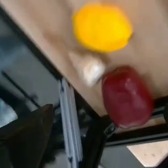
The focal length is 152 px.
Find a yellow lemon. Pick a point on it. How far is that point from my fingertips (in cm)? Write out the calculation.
Where the fingertips would meet: pixel (112, 109), depth ~ 10.9 cm
Yellow lemon: pixel (102, 27), depth ~ 15.9 cm
Ahead = object depth - fingertip depth = 15.9 - 10.9 = 5.0 cm
Right of the fingertips ~ -0.5 cm
Down from the fingertips ~ -7.8 cm
Distance = sqrt(ahead**2 + right**2 + down**2) = sqrt(5.0**2 + (-0.5)**2 + (-7.8)**2) = 9.3 cm
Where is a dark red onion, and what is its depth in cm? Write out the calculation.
Location: (127, 97)
Edges: (112, 71), (140, 125)
Apparent span = sqrt((140 - 112)**2 + (125 - 71)**2) = 61 px
True span ~ 8.8 cm
Distance = focal length * true span / apparent span = 152 * 8.8 / 61 = 21.9 cm
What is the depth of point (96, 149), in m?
0.25
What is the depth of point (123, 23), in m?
0.16
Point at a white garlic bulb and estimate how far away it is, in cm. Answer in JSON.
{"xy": [91, 69], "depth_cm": 20.8}
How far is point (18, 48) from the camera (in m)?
0.26
